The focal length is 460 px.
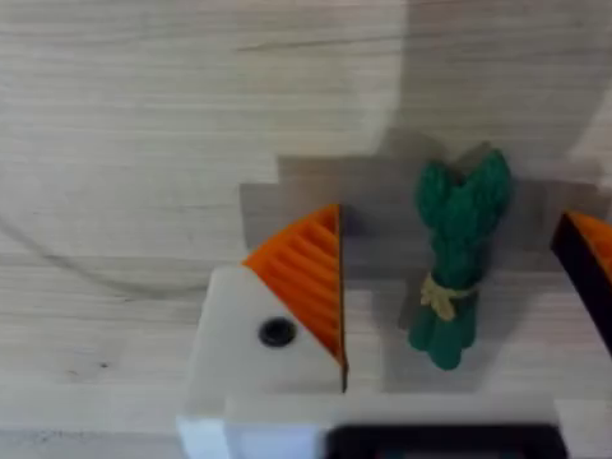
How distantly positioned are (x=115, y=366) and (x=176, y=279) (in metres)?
0.07

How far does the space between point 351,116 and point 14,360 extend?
8.07 inches

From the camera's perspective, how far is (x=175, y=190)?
0.18 metres

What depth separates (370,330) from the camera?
20.9cm

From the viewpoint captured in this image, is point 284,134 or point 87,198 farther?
point 87,198

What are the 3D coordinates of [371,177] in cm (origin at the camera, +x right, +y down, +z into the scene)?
(2.4, -1.9, 16.8)

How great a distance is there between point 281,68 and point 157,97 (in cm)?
4.3

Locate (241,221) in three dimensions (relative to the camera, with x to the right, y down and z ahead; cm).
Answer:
(-2.5, -0.3, 18.4)

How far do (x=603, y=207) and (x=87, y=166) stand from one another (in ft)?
0.63

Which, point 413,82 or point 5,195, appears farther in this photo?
point 5,195

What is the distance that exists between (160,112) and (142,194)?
3.5cm

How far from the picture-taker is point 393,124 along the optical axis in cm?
15.7

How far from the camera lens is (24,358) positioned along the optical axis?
23.6 centimetres

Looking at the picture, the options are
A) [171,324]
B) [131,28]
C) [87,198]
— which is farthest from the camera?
[171,324]

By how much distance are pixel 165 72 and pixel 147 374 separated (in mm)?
155

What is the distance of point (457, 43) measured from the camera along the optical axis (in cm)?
14.2

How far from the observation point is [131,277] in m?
0.20

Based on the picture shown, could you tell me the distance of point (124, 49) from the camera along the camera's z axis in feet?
0.50

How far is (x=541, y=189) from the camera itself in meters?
0.17

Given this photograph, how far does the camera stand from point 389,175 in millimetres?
167

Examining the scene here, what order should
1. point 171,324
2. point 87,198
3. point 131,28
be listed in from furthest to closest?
point 171,324
point 87,198
point 131,28

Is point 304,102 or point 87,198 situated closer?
point 304,102

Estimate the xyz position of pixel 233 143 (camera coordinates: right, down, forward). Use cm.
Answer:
(-2.5, -3.0, 16.6)
